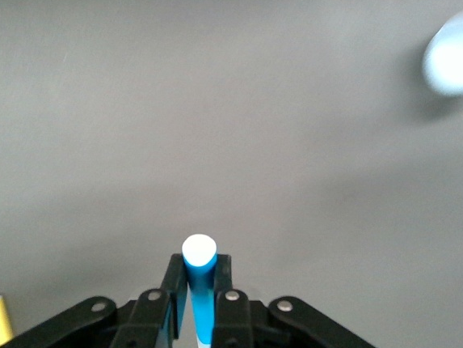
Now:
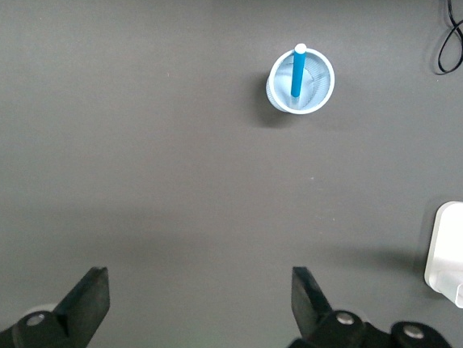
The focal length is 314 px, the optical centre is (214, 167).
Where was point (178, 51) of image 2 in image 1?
[289, 48]
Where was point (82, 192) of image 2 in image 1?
hidden
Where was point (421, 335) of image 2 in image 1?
on the gripper
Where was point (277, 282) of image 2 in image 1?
out of view
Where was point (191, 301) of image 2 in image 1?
out of view
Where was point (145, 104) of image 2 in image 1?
[257, 140]
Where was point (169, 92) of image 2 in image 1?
[289, 112]
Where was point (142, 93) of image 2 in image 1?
[250, 124]
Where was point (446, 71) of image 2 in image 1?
out of view
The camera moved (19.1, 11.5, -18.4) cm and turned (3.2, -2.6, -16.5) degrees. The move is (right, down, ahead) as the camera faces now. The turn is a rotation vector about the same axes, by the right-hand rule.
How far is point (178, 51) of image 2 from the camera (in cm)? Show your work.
Same point in image 1: (289, 48)
Lens distortion: small
With the camera's turn undone = (289, 48) rotated by (-3.2, 2.6, 16.5) degrees = (331, 94)
Shift in x = 331 - 178 = 153 px
Pixels from centre = 331 - 214 = 117 px
Depth = (focal length * move right - pixels from centre * move ahead) / shift = (314 * 19.1 - 117 * (-18.4)) / 153 = (5997.4 - (-2152.8)) / 153 = 8150.2 / 153 = 53.3 cm
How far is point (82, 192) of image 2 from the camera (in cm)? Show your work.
Same point in image 1: hidden, so can't triangulate
Estimated depth ≈ 57.7 cm
